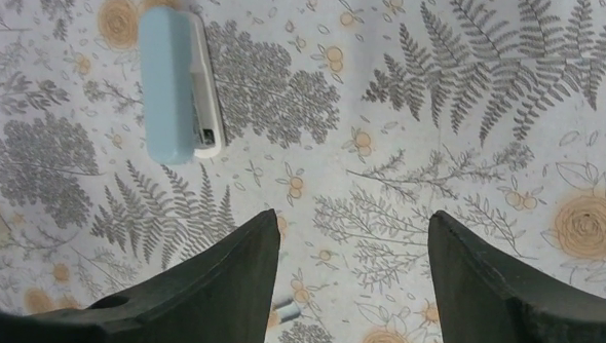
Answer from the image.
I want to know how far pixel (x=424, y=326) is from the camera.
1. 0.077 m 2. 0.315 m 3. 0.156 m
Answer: 2.
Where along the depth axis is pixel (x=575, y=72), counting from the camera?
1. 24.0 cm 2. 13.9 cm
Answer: 1.
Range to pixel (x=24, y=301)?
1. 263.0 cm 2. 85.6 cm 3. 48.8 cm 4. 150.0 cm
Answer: 3.
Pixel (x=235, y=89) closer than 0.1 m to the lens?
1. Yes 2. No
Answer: 2.
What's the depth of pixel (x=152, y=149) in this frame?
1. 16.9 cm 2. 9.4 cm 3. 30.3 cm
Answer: 3.
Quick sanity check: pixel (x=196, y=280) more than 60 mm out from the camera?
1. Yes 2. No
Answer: 1.
